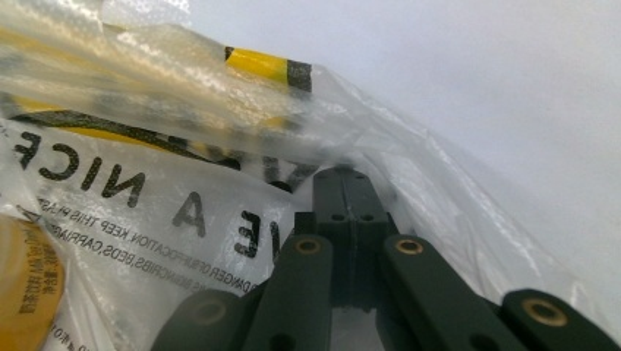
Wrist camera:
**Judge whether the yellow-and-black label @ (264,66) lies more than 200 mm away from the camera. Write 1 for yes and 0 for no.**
0

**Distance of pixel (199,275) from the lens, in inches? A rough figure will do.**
3 in from the camera.

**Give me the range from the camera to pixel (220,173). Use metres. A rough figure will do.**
Estimated at 0.10 m.

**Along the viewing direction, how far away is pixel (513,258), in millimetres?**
I'd say 89 mm.

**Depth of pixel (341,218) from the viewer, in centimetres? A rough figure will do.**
Depth: 8 cm.

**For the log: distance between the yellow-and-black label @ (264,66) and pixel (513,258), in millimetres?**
I get 103 mm.

